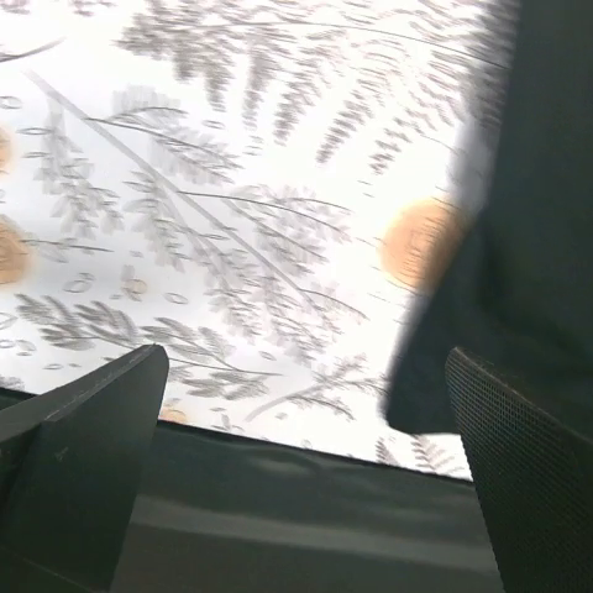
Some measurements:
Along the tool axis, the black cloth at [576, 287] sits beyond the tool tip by 5.7 centimeters.
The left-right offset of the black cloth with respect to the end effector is 11.8 centimeters to the right.
